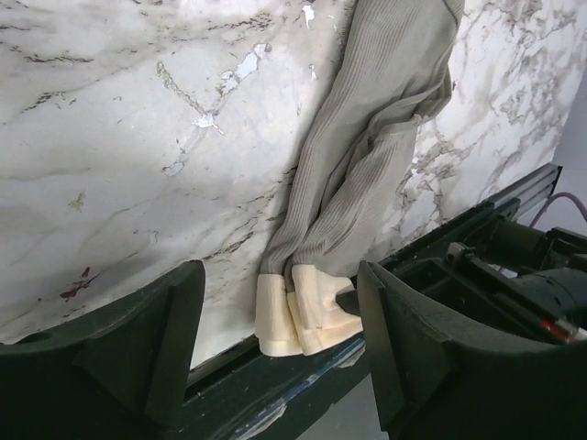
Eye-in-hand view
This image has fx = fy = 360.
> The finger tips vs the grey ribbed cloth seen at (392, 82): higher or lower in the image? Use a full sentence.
The finger tips are lower in the image.
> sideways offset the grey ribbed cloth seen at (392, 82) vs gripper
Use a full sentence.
To line the gripper up with the grey ribbed cloth seen at (392, 82), it needs to move 2.5 inches to the right.
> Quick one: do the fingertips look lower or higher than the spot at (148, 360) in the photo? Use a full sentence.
In the photo, the fingertips appear higher than the spot at (148, 360).
